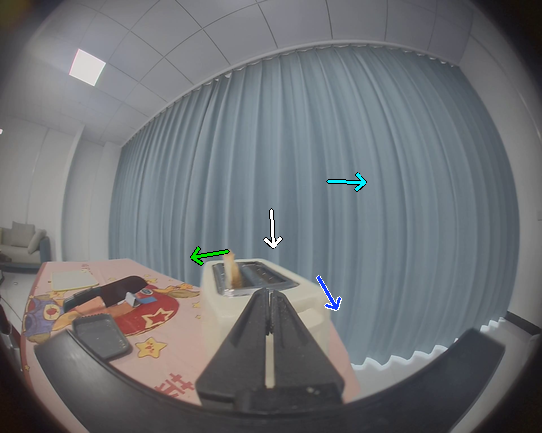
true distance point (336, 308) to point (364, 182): 28.4 inches
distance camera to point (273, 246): 33.7 inches
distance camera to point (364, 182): 26.9 inches
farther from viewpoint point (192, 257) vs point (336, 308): Point (192, 257)
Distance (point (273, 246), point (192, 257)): 26.5 inches
